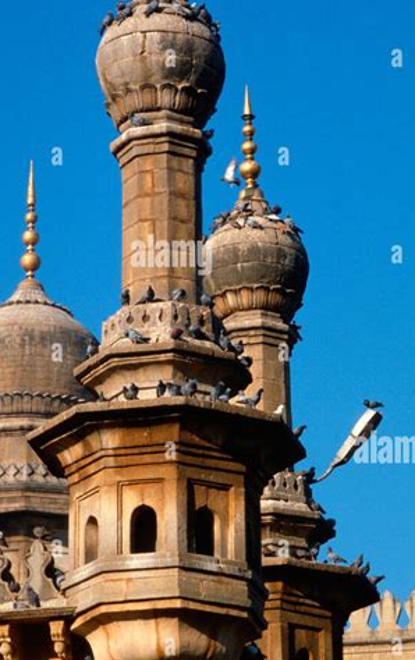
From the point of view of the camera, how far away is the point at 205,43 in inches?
1030

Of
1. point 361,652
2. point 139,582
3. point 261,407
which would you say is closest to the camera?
point 139,582

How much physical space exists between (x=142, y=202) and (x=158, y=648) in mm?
5314

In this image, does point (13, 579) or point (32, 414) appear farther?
point (32, 414)

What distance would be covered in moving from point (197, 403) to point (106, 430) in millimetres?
1017

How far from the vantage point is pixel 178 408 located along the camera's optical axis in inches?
944

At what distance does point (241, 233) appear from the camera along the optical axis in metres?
33.1

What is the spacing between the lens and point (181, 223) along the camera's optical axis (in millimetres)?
25841

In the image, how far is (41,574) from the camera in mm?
25275

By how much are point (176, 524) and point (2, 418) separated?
14490 millimetres

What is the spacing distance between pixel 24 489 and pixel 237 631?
13116 mm

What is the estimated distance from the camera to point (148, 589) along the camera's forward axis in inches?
919

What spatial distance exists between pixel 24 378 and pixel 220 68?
40.9 feet

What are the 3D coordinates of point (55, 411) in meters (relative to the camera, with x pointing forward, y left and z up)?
(37.56, 2.51, -1.34)

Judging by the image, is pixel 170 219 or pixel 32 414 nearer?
pixel 170 219

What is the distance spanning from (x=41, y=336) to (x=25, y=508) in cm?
327

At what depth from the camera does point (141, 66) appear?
1019 inches

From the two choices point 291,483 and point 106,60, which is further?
point 291,483

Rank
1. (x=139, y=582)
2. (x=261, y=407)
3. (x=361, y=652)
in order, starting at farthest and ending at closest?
(x=361, y=652), (x=261, y=407), (x=139, y=582)

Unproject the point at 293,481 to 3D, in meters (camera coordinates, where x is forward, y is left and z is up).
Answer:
(32.38, -1.21, -2.14)

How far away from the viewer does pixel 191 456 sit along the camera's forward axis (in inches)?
950

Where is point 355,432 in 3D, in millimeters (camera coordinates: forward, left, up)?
(30157, -1956, -1349)

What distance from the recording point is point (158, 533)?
77.8 feet
